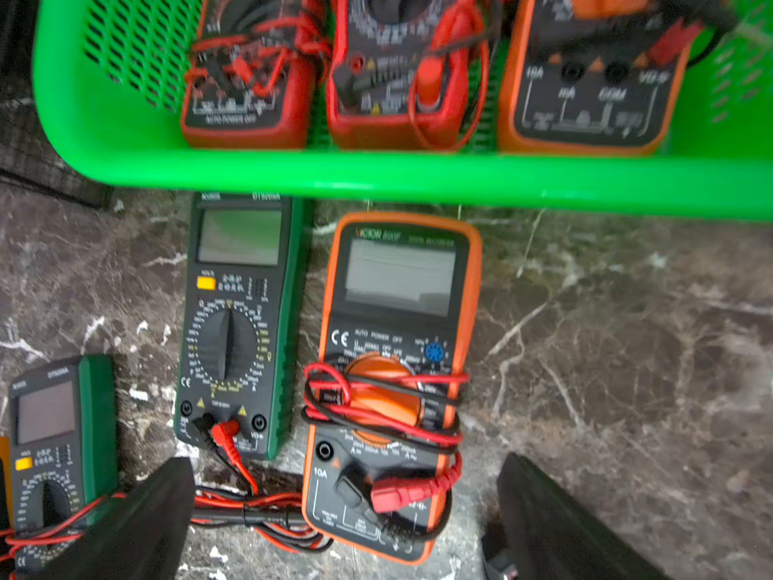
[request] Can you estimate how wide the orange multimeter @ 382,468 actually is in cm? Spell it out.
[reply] Eight centimetres
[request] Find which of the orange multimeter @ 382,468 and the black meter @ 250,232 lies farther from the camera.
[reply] The black meter
